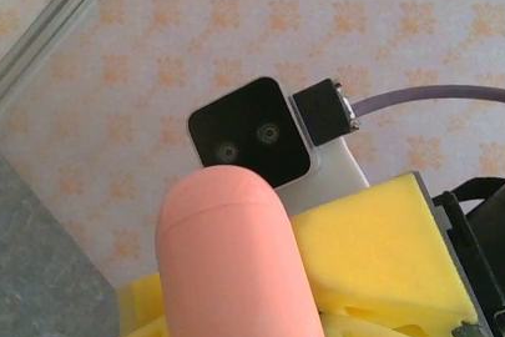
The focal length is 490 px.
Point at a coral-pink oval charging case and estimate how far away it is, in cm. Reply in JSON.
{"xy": [241, 313], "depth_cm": 6.1}
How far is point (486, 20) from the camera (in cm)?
67.0
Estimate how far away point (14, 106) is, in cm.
82.3
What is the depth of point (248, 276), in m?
0.06
